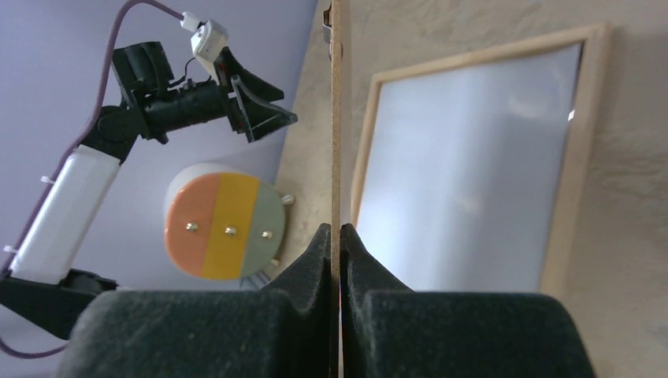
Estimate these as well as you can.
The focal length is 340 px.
pixel (240, 213) z distance from camera - 27.5 inches.
estimated depth of pixel (211, 102) - 19.4 inches.
range to pixel (580, 44) - 13.8 inches.
closer one (pixel (558, 113), pixel (388, 56)) - Pixel (558, 113).
pixel (651, 68) vs pixel (364, 291) farther - Pixel (651, 68).
line length pixel (388, 56) to pixel (240, 213) - 16.3 inches.
true distance pixel (651, 68) to pixel (211, 102) - 19.8 inches.
range pixel (580, 44) to pixel (364, 291) - 16.1 inches.
